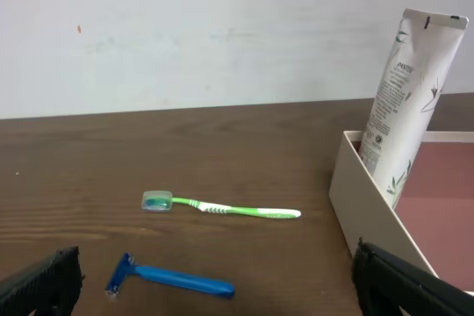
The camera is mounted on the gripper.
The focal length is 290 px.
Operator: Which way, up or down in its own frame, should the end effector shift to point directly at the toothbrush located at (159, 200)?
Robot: Down
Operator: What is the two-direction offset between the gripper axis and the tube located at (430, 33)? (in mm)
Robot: Right by 169 millimeters; up by 63 millimeters
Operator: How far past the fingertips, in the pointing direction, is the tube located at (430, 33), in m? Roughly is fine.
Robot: 0.17 meters
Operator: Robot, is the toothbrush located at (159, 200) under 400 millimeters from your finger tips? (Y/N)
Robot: Y
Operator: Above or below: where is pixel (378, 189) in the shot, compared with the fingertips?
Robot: Above
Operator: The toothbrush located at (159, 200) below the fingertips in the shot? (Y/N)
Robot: N
